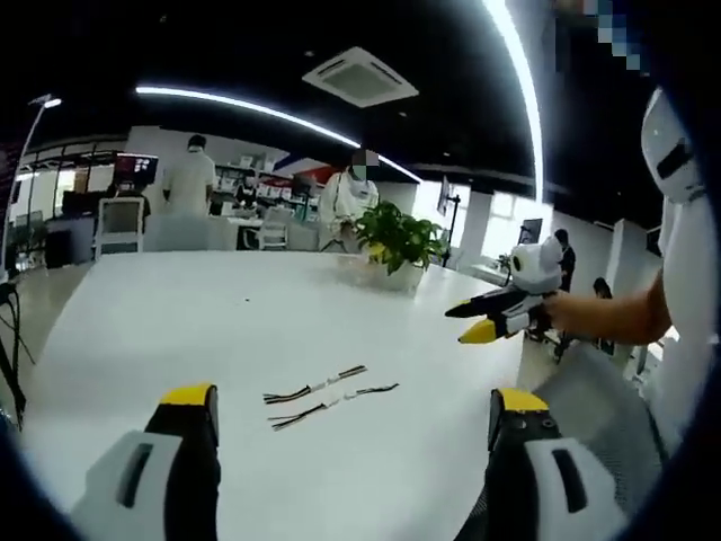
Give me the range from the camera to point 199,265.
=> around 28.8 in
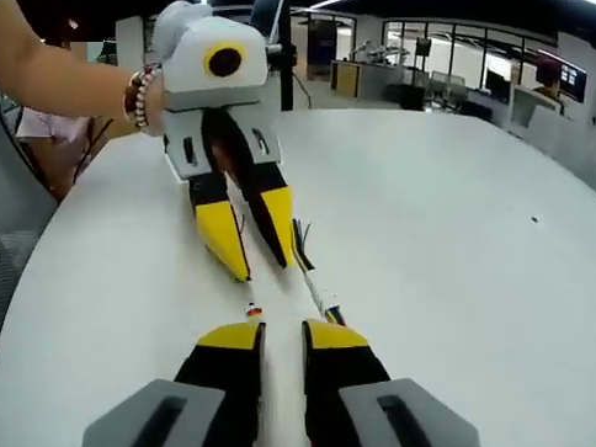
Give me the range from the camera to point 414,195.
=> around 10.9 in
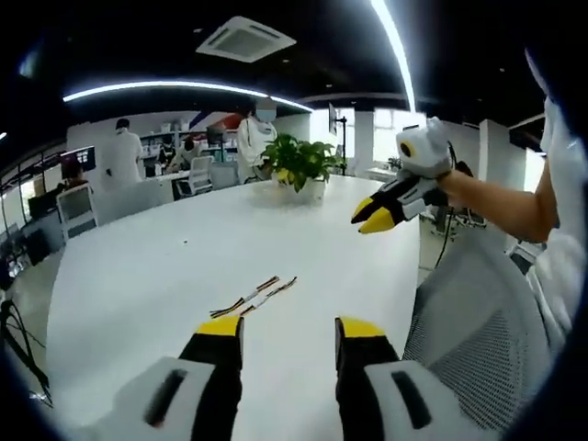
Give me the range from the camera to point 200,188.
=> around 111.1 in
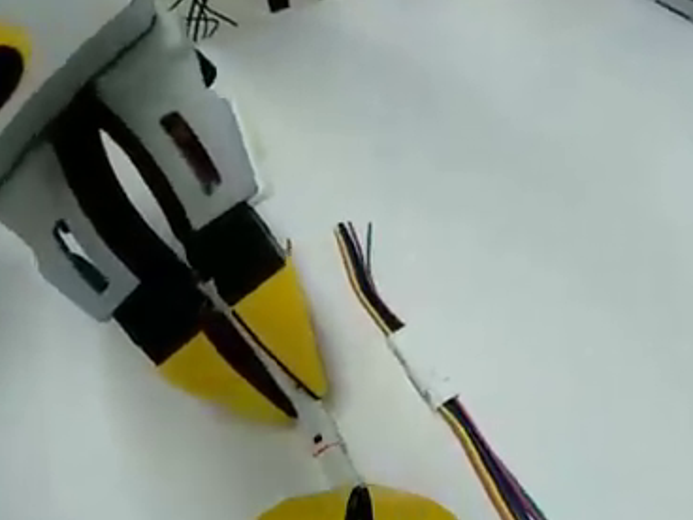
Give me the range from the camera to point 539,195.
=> around 7.7 in
